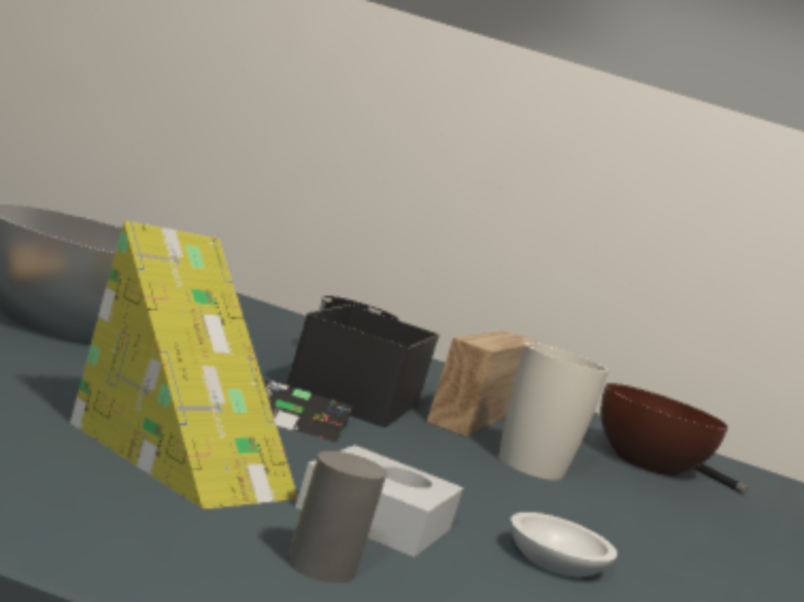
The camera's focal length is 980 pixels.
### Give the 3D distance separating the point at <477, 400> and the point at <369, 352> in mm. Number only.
100

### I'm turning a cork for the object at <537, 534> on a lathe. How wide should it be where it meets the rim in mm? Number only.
51

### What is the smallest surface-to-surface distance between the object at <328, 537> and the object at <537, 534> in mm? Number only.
108

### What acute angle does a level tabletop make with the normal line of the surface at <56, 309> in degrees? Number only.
34

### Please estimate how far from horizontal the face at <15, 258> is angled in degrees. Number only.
79

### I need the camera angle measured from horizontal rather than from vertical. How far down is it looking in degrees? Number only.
7

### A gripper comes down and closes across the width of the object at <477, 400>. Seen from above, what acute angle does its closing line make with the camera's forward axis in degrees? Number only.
69

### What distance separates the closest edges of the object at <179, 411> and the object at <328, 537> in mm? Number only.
50

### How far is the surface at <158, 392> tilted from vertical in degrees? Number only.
1

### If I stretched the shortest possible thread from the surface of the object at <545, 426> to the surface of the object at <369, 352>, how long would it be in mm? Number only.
76

